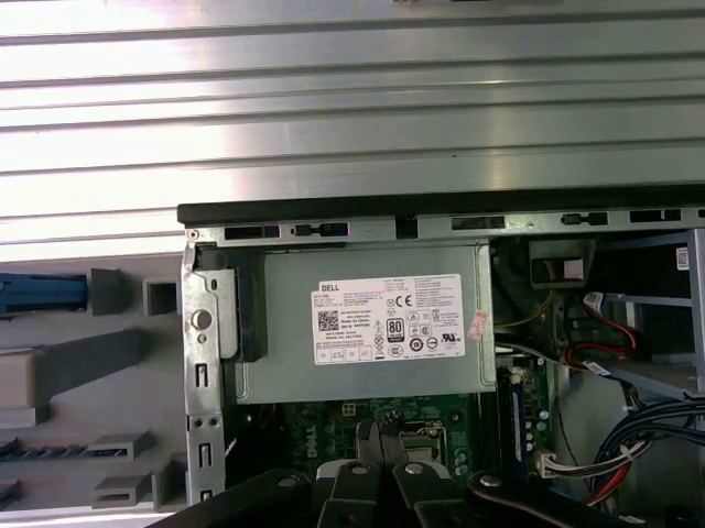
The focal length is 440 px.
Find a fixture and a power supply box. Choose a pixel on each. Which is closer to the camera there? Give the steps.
Fixture: at (66, 375), depth ≈ 26.3 cm
Power supply box: at (386, 319), depth ≈ 22.2 cm
Depths: 22.2 < 26.3
Answer: power supply box
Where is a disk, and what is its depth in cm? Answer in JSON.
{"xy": [39, 295], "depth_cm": 28.2}
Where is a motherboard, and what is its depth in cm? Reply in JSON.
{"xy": [332, 422], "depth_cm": 35.6}
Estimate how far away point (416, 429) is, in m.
0.36
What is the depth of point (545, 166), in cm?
38.7
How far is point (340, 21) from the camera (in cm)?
38.6
